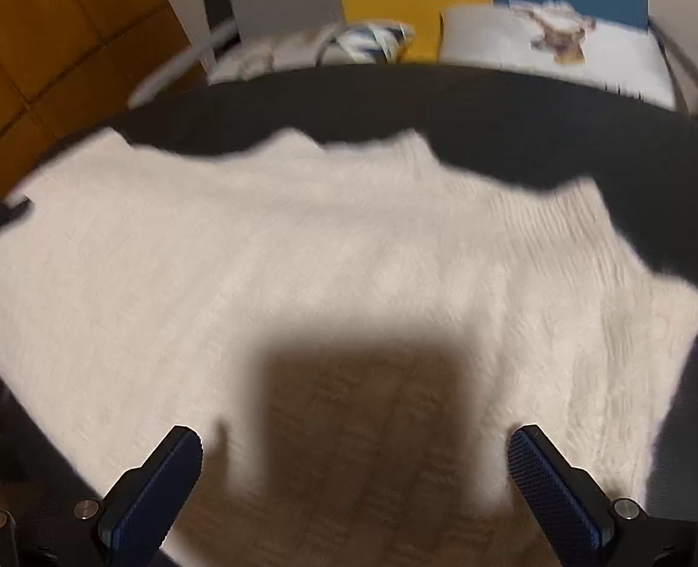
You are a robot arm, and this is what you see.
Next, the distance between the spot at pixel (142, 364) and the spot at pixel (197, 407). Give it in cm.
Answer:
about 4.9 cm
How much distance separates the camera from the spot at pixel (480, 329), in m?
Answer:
about 0.144 m
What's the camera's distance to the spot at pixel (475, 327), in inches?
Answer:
about 5.7 in
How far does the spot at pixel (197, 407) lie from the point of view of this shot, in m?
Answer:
about 0.151 m
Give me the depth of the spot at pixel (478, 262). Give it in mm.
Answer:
about 167 mm
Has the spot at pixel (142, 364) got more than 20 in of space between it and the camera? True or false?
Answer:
false
